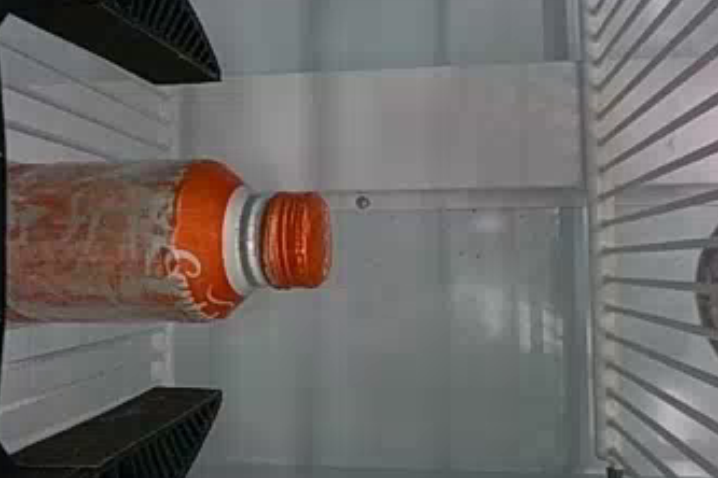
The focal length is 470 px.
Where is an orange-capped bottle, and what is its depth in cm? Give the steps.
Location: (104, 242)
Edge pixels: (169, 162), (169, 319)
Size in pixels = 319 - 162 = 157 px
Actual size: about 5.7 cm
Distance from the camera = focal length * actual size / size in pixels = 470 * 5.7 / 157 = 17.1 cm
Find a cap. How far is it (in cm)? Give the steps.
Location: (300, 240)
Edge pixels: (296, 192), (296, 287)
Size in pixels = 287 - 192 = 95 px
Actual size: about 3.5 cm
Distance from the camera = focal length * actual size / size in pixels = 470 * 3.5 / 95 = 17.3 cm
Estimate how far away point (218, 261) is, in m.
0.161
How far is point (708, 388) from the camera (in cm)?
30.2
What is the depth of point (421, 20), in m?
0.340
